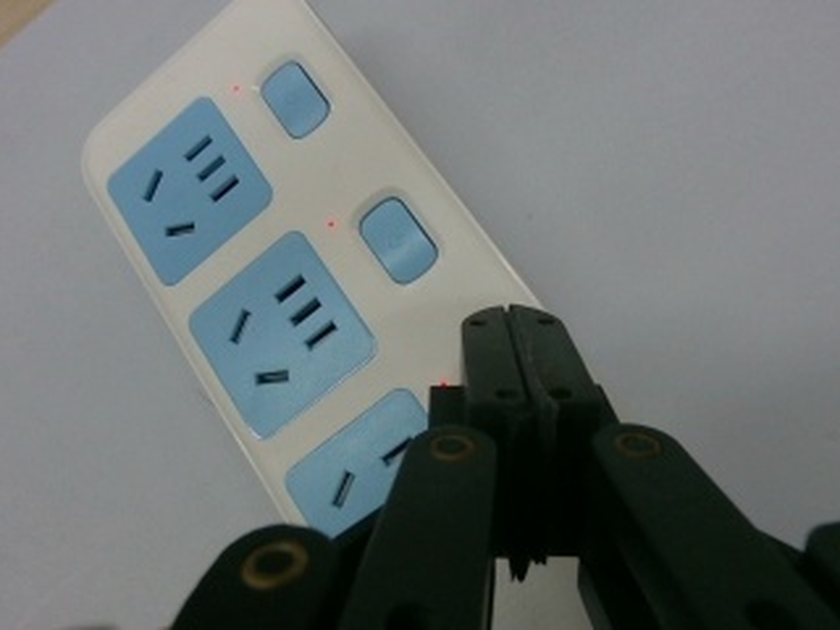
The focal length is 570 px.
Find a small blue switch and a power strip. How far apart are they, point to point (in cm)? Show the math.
Small blue switch: pixel (395, 240), depth ≈ 11.9 cm
Power strip: pixel (143, 124), depth ≈ 13.6 cm
Gap across the image ≈ 7.0 cm
Depth gap = 13.6 − 11.9 = 1.7 cm
Distance = √(gap across the image² + depth gap²) = √(7.0² + 1.7²) = 7.2 cm
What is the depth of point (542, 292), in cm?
14.1
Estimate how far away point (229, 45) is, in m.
0.134
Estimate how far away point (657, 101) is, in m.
0.140
